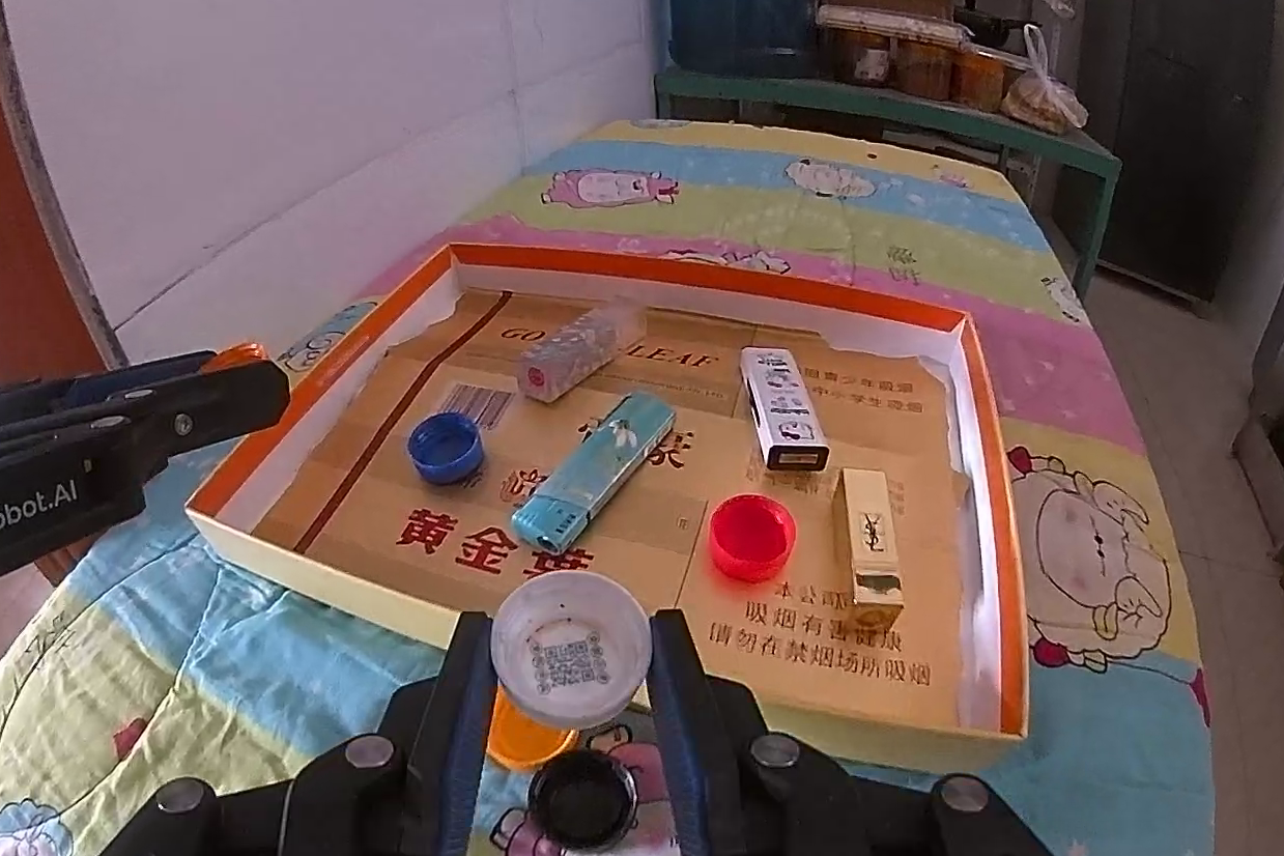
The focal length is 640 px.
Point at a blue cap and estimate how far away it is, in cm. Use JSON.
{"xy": [446, 449], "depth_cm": 26.4}
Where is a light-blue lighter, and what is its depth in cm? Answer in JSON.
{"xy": [583, 482], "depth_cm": 23.9}
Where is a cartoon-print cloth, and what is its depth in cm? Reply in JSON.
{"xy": [164, 664], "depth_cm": 20.5}
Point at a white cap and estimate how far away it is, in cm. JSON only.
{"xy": [572, 636], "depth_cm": 11.8}
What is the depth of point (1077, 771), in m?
0.144
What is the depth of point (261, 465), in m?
0.256
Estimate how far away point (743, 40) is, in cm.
86.3
